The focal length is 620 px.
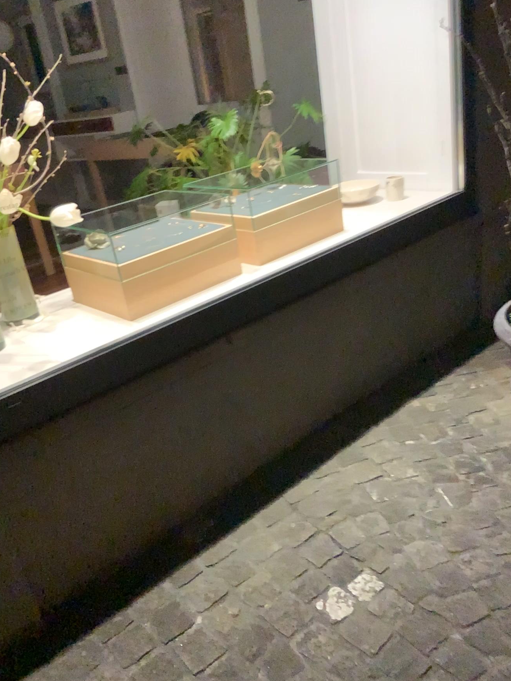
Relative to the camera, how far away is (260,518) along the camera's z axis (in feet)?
6.54

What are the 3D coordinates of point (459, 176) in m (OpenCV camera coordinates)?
(0.90, -0.73, 2.73)

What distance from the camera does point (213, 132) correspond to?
10.1ft

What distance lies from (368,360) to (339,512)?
75 cm

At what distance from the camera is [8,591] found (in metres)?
1.61

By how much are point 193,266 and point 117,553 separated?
36.2 inches

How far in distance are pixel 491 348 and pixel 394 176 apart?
94 centimetres

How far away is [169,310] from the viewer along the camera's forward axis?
2002 millimetres

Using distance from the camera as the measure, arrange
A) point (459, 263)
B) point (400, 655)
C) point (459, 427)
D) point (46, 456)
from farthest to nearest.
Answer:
point (459, 263), point (459, 427), point (46, 456), point (400, 655)

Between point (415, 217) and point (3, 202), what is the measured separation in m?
1.59

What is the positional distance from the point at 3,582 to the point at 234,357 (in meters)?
0.90

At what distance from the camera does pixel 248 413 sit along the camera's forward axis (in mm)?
2124

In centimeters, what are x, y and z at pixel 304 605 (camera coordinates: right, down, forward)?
(13, 70, 168)

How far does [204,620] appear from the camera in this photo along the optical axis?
167 centimetres

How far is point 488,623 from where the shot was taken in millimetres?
1589

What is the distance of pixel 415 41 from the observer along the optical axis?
2675mm

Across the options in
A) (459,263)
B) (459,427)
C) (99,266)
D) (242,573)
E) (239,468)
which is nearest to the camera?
(242,573)

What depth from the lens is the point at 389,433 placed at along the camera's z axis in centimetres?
232

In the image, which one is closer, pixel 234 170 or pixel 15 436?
pixel 15 436

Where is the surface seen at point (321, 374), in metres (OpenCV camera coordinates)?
(0.25, 0.13, 2.34)

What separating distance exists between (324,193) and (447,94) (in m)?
0.76

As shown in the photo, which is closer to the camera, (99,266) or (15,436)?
(15,436)

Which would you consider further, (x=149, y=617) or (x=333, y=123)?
(x=333, y=123)
